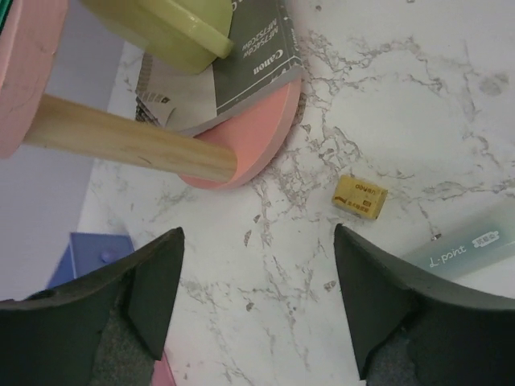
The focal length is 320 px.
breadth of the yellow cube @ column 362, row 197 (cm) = 2.2
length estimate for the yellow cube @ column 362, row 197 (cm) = 3.3
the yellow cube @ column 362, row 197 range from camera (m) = 0.213
